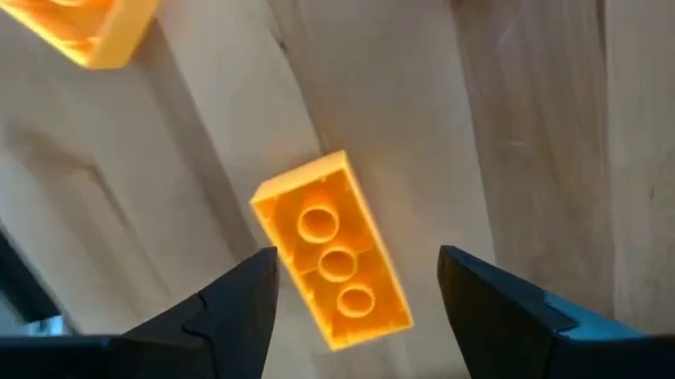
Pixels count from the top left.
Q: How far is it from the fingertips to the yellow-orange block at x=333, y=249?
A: 0.4 in
